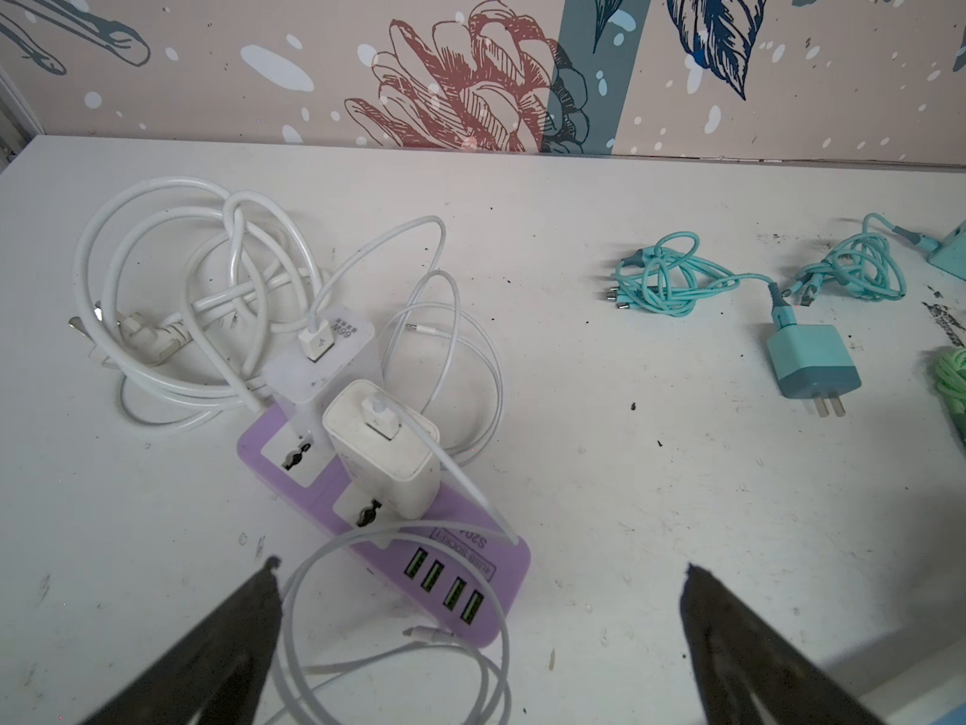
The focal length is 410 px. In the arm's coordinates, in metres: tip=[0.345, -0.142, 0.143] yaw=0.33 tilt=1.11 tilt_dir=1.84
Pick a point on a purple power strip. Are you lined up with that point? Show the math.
Purple power strip: pixel (506, 577)
Spot straight below the gripper: (454, 628)
Error right in the picture ≈ 0.023 m
Error up in the picture ≈ 0.018 m
Picture right, in the arm's axes = (cos(yaw), sin(yaw)) = (cos(0.33), sin(0.33)) = (0.946, 0.324)
Picture up, in the arm's axes = (-sin(yaw), cos(yaw)) = (-0.324, 0.946)
Move = error right · picture right + error up · picture up = 0.023 · (0.946, 0.324) + 0.018 · (-0.324, 0.946) = (0.016, 0.024) m
Goal = tip + move = (0.345, -0.142) + (0.016, 0.024) = (0.361, -0.118) m
Distance to move = √(0.016² + 0.024²) = 0.029 m
Lined up (within 0.02 m)? 0.029 ≥ 0.02, so no
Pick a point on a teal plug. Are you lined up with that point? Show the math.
Teal plug: pixel (812, 361)
Spot straight below the gripper: (454, 628)
Error right in the picture ≈ 0.243 m
Error up in the picture ≈ 0.145 m
Picture right, in the arm's axes = (cos(yaw), sin(yaw)) = (cos(0.33), sin(0.33)) = (0.946, 0.324)
Picture up, in the arm's axes = (-sin(yaw), cos(yaw)) = (-0.324, 0.946)
Move = error right · picture right + error up · picture up = 0.243 · (0.946, 0.324) + 0.145 · (-0.324, 0.946) = (0.183, 0.216) m
Goal = tip + move = (0.345, -0.142) + (0.183, 0.216) = (0.528, 0.074) m
Distance to move = √(0.183² + 0.216²) = 0.283 m
Lined up (within 0.02 m)? 0.283 ≥ 0.02, so no
